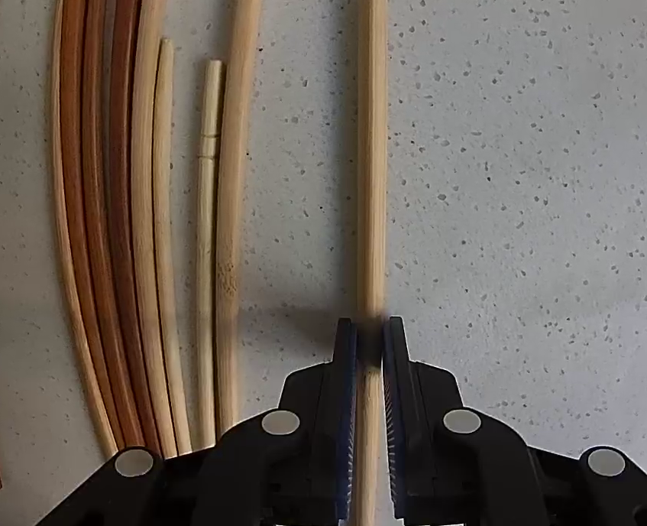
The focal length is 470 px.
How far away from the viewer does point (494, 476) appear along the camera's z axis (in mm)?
65

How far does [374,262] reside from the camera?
0.398 ft

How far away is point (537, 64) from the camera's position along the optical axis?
103 mm

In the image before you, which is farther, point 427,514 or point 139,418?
point 139,418

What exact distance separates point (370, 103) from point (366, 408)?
86 millimetres

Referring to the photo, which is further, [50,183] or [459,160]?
[50,183]

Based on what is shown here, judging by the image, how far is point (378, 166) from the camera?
0.115 m

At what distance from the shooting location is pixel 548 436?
13.3 cm

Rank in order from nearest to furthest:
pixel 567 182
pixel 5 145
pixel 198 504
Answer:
pixel 198 504 < pixel 567 182 < pixel 5 145

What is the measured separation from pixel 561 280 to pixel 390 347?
5.3 centimetres

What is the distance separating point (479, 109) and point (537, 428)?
100 mm

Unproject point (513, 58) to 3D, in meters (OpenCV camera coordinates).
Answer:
(0.048, -0.052, 0.104)

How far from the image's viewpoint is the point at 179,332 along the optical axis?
14.1 centimetres

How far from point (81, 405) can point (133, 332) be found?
0.053 m

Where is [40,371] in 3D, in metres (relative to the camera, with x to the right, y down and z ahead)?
(-0.114, 0.045, 0.160)

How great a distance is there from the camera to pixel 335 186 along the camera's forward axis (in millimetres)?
121

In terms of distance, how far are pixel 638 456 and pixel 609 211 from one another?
3.72 inches

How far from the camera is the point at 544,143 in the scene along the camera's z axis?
0.109 metres

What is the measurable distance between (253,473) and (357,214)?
7.3 cm

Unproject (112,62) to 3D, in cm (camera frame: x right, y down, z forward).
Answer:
(-6.2, -5.6, 11.6)

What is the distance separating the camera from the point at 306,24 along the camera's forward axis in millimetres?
110

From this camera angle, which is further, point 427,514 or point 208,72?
point 208,72

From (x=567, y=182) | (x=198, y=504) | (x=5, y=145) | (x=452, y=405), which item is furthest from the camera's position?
(x=5, y=145)
